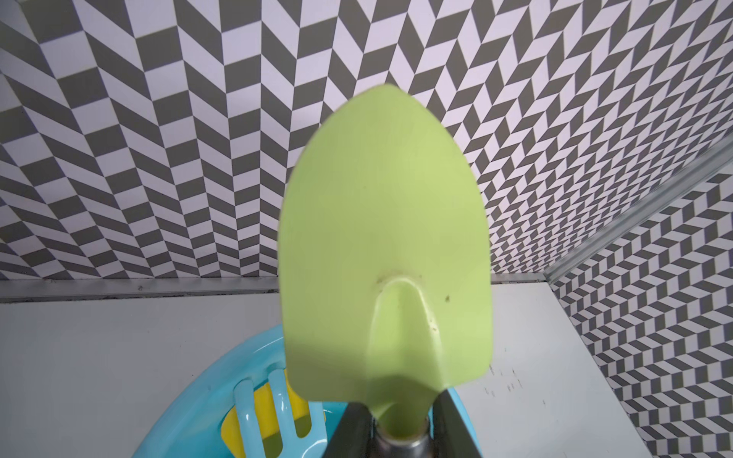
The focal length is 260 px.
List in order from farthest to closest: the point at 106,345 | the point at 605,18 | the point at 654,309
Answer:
the point at 654,309
the point at 106,345
the point at 605,18

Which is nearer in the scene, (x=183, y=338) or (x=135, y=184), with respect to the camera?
(x=135, y=184)

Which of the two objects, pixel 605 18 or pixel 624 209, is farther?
pixel 624 209

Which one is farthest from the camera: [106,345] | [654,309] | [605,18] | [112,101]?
[654,309]

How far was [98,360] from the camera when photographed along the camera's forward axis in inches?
11.26

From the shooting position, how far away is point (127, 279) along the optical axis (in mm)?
343

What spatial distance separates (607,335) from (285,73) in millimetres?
817

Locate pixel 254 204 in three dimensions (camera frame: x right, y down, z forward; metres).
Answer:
(-0.151, -0.039, 0.309)

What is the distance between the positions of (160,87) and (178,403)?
21.7 centimetres

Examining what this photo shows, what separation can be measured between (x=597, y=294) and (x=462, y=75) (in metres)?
0.660

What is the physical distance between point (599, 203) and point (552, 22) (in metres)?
0.423

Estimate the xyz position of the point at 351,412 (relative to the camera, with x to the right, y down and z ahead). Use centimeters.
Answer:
(-0.9, 4.7, 7.4)

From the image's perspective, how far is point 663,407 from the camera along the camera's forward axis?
0.522m

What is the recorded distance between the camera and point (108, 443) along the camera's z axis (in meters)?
0.251

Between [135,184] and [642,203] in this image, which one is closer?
[135,184]

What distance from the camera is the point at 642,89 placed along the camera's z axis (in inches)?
12.62

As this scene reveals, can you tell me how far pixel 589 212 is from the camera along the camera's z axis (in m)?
0.538

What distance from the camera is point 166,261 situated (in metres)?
0.341

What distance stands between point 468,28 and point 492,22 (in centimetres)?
2.2

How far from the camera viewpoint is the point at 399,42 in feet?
0.713

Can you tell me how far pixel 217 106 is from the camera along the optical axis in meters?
0.222

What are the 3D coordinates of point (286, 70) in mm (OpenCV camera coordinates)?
(-78, -131, 214)

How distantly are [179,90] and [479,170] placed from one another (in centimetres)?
34.0
